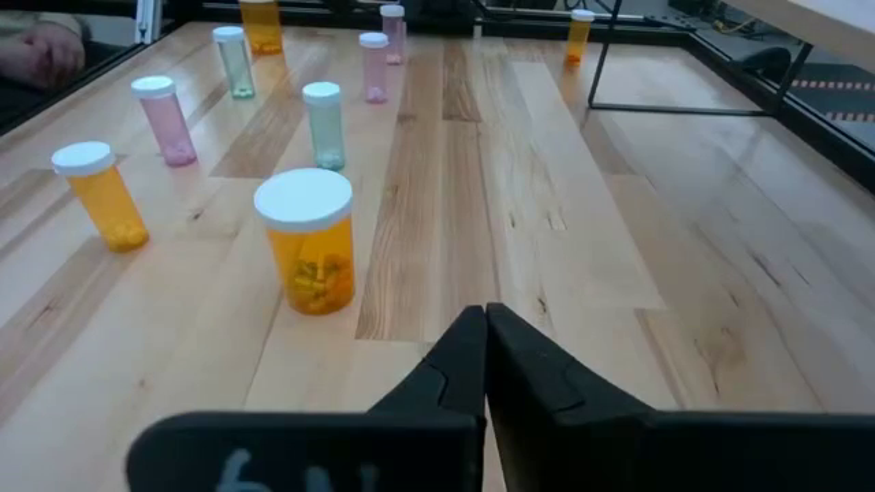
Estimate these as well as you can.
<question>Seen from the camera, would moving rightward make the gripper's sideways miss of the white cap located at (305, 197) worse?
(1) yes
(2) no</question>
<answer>1</answer>
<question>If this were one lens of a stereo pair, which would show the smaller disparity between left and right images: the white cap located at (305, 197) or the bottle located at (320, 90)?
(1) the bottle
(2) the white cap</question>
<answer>1</answer>
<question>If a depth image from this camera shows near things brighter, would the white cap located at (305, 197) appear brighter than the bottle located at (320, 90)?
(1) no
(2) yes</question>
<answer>2</answer>
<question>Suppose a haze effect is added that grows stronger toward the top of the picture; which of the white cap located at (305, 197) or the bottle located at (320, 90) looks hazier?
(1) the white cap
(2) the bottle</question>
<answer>2</answer>
